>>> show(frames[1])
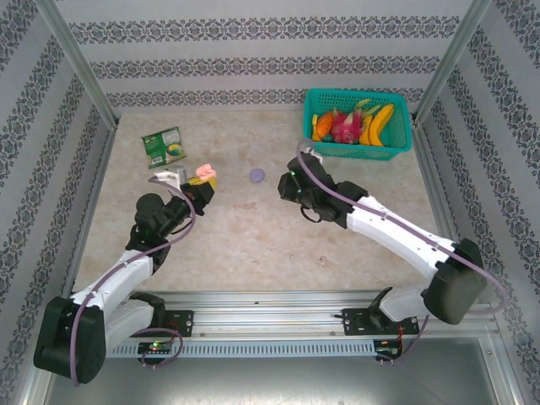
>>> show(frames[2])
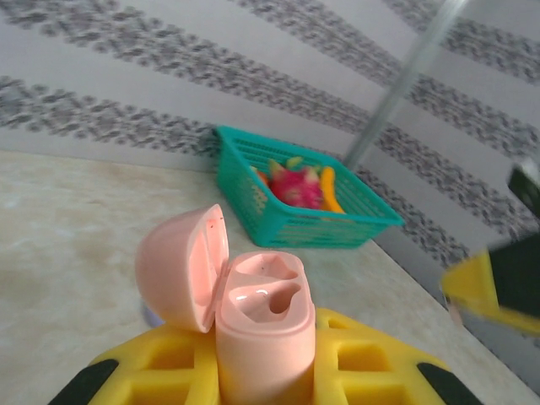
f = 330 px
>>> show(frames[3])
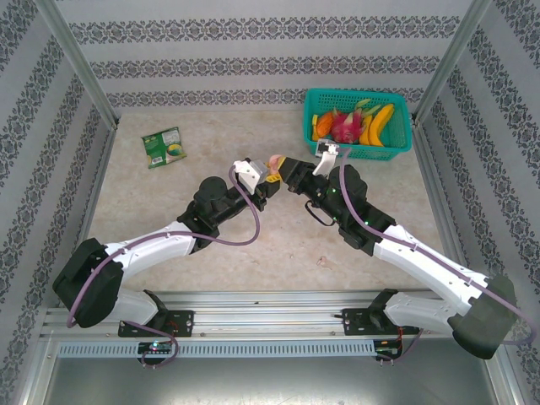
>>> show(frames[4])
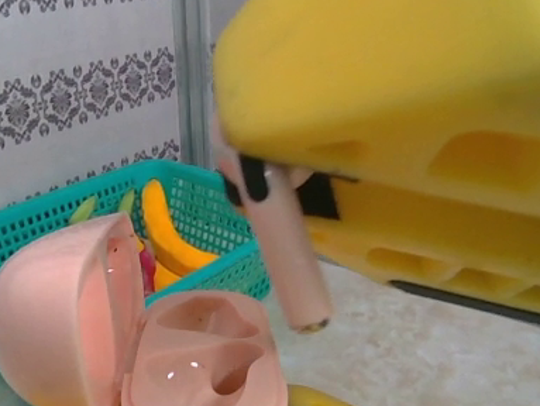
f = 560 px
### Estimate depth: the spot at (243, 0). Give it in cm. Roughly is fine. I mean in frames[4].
~72 cm

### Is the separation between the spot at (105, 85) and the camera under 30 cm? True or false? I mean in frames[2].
false

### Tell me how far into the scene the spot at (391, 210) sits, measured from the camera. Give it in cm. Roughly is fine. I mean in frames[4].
~8 cm

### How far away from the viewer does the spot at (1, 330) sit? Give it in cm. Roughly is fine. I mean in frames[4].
~6 cm

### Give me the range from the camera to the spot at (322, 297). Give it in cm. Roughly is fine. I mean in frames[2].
~52 cm

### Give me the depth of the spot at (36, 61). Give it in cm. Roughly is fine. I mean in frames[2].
~42 cm

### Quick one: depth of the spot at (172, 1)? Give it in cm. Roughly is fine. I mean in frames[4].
~75 cm

